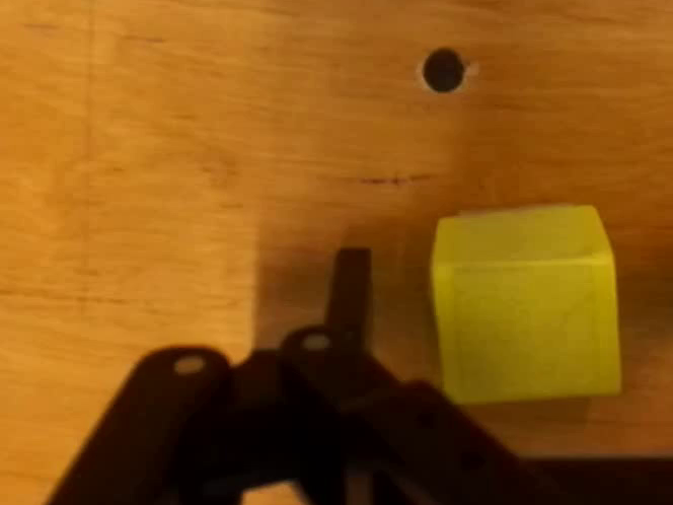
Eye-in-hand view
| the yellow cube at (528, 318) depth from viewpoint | 15 centimetres |
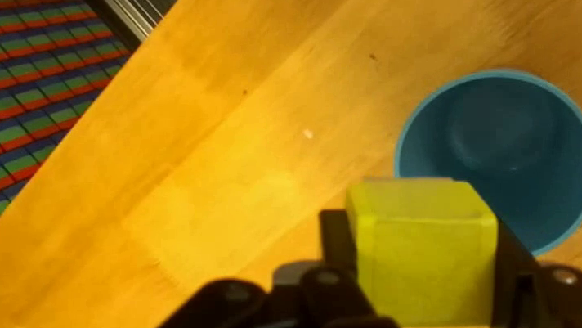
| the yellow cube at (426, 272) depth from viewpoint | 14 centimetres |
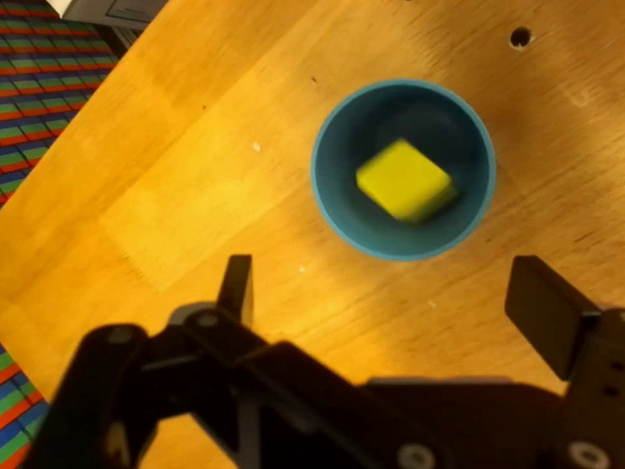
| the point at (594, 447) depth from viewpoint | 7 centimetres |
